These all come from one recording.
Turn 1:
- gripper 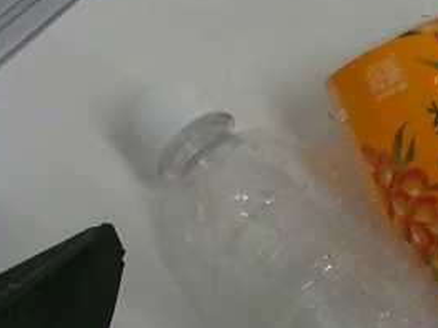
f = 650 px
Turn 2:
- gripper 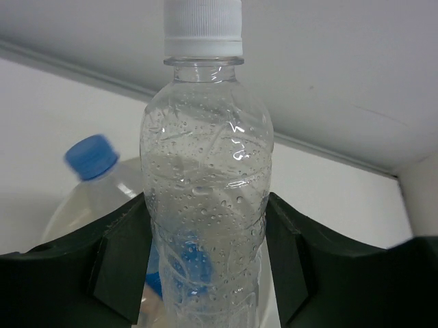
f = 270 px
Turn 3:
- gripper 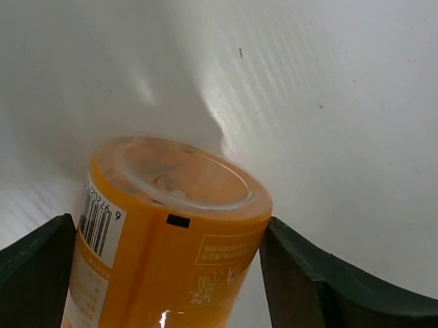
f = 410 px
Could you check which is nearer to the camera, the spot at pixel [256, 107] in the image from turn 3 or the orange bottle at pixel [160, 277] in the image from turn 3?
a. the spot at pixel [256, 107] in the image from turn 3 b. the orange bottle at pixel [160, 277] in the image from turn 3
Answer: b. the orange bottle at pixel [160, 277] in the image from turn 3
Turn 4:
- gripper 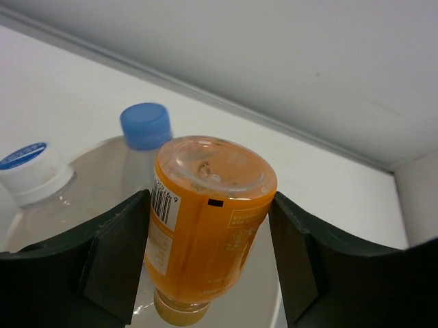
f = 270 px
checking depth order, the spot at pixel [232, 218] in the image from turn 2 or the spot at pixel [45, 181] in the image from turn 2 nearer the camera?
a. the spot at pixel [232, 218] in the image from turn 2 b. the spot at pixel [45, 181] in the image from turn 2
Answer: a. the spot at pixel [232, 218] in the image from turn 2
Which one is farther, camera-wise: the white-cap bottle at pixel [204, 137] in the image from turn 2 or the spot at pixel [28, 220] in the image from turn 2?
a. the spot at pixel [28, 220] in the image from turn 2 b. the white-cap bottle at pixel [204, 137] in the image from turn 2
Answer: a. the spot at pixel [28, 220] in the image from turn 2
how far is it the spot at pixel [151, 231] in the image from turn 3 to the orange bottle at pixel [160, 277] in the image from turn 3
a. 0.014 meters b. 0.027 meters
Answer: a. 0.014 meters
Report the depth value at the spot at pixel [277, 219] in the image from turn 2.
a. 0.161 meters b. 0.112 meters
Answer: b. 0.112 meters
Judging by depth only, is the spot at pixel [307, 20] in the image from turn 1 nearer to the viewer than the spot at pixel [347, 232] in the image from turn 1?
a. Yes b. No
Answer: b. No
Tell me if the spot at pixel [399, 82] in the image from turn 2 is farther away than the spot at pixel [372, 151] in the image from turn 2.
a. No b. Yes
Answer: a. No
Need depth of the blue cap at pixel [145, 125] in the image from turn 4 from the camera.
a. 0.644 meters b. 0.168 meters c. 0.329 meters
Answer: b. 0.168 meters
